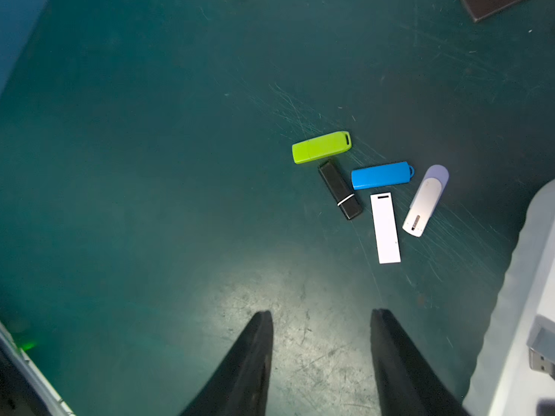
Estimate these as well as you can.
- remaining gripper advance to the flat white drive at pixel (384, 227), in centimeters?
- 12.5 cm
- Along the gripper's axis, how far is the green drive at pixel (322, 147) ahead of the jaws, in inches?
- 6.8 in
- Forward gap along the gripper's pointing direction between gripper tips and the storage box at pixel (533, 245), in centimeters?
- 6.7 cm
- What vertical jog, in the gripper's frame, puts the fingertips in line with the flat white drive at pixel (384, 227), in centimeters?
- 4.1 cm down
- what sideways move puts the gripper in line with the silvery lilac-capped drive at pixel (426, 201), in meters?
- 0.094 m to the right
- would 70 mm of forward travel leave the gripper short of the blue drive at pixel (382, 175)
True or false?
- True
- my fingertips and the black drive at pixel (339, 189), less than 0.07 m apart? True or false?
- False
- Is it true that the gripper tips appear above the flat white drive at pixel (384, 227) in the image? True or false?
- False
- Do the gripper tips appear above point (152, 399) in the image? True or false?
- True
